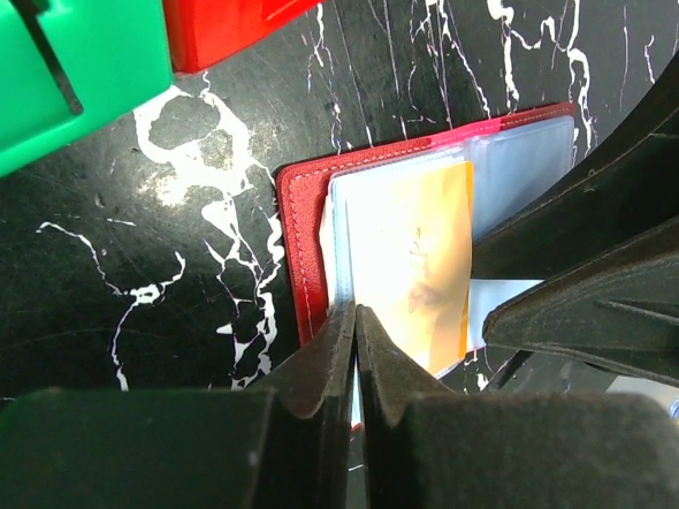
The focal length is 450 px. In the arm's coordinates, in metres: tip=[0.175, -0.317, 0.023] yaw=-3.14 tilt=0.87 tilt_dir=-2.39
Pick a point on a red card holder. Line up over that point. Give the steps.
Red card holder: pixel (303, 181)
Spot straight below the gripper: (354, 314)
Offset right in the image ≈ -0.014 m
Offset up in the image ≈ 0.044 m
Image right, in the arm's axes = (cos(yaw), sin(yaw)) = (cos(-3.14), sin(-3.14)) = (-1.000, -0.002)
Image up, in the arm's axes = (-sin(yaw), cos(yaw)) = (0.002, -1.000)
Move = offset right × image right + offset up × image up = -0.014 × (-1.000, -0.002) + 0.044 × (0.002, -1.000) = (0.014, -0.044) m
Goal = tip + move = (0.175, -0.317) + (0.014, -0.044) = (0.189, -0.361) m
Length of the move = √(0.014² + (-0.044)²) = 0.046 m
Lined up before moving (within 0.02 m)? 0.046 ≥ 0.02, so no
